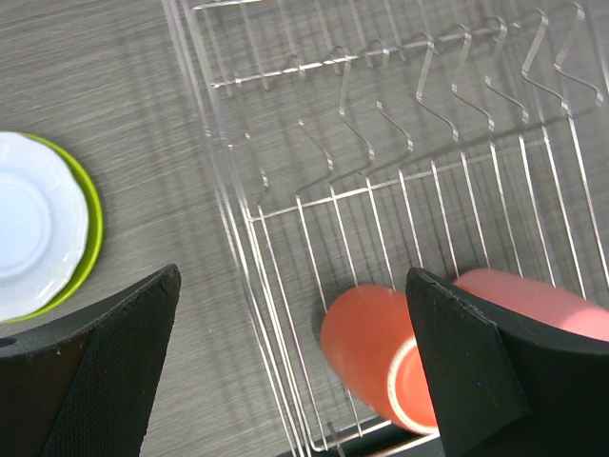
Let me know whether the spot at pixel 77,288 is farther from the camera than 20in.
No.

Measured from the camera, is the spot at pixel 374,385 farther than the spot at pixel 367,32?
No.

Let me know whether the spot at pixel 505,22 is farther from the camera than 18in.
No.

